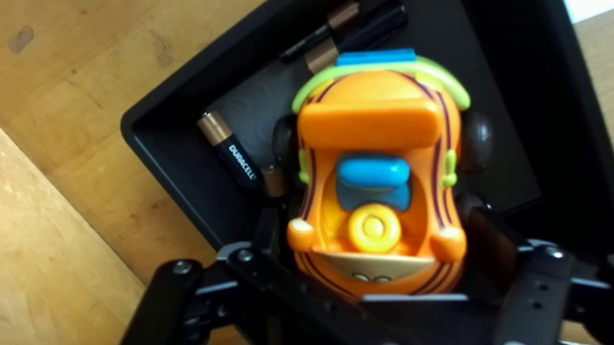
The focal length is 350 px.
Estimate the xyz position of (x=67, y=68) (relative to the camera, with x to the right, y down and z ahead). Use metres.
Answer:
(-0.138, -0.061, 0.202)

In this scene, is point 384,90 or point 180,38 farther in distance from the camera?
point 180,38

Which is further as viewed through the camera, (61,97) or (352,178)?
(61,97)

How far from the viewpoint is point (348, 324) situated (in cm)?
7.7

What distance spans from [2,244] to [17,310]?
0.038 meters

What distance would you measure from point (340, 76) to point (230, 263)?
80 millimetres

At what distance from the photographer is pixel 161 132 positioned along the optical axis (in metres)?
0.168

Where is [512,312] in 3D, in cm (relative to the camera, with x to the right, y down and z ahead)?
(4.7, 3.2, 8.1)

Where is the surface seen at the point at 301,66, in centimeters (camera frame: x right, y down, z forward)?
(-0.4, -5.5, 17.7)

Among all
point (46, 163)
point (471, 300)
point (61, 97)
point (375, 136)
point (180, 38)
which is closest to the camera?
point (471, 300)

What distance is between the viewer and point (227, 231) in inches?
7.11

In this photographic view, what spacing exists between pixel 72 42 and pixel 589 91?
0.804 ft

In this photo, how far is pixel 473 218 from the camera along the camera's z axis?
0.504ft

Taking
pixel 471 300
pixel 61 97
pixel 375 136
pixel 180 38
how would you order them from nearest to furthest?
pixel 471 300 < pixel 375 136 < pixel 180 38 < pixel 61 97

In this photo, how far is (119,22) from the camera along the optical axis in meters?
0.187

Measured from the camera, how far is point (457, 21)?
6.32 inches

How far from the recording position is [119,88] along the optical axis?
20.4 centimetres

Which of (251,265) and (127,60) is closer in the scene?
(251,265)

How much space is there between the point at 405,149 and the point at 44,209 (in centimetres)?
23.2

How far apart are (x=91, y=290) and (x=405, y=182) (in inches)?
8.69

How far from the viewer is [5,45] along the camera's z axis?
20.0 cm

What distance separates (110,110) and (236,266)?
0.506ft

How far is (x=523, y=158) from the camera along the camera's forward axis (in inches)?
7.27
